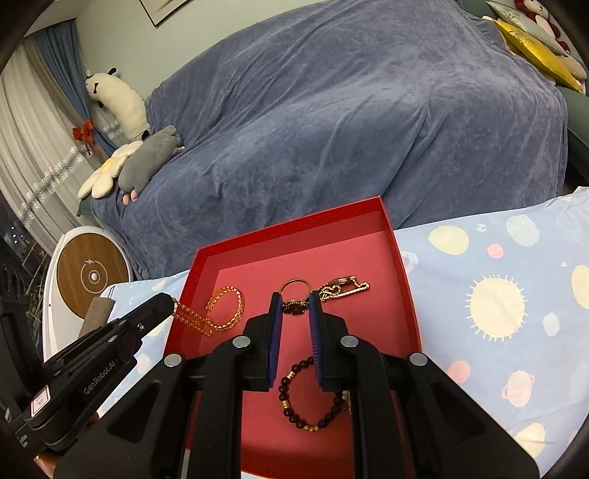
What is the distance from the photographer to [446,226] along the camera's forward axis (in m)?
0.215

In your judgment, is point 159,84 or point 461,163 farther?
point 159,84

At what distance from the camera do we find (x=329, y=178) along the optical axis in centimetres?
61.9

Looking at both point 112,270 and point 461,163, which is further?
point 112,270

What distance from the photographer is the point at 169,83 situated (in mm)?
1007

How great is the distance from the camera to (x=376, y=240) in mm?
238

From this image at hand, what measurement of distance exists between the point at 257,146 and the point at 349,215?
1.682ft

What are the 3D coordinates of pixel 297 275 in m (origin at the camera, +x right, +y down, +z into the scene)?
(0.003, 0.041, 0.253)

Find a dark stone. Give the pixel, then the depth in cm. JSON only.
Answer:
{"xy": [295, 306], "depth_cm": 12.5}

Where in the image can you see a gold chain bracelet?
(229,306)

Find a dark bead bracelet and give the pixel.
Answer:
(295, 402)

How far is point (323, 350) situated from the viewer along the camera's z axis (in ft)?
0.252

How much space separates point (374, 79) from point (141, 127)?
1544 mm

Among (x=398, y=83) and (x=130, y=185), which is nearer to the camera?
(x=398, y=83)

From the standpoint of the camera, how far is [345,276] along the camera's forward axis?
8.92 inches

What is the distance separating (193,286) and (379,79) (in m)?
0.841

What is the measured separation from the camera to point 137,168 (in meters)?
0.880

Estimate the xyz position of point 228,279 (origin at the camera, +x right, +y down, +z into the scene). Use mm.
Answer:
(-91, 54, 298)

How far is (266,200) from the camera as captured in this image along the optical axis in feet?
2.302

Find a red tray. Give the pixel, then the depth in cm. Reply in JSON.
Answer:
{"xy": [381, 294], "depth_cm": 19.6}

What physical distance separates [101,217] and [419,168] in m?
1.438

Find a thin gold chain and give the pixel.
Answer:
[191,318]
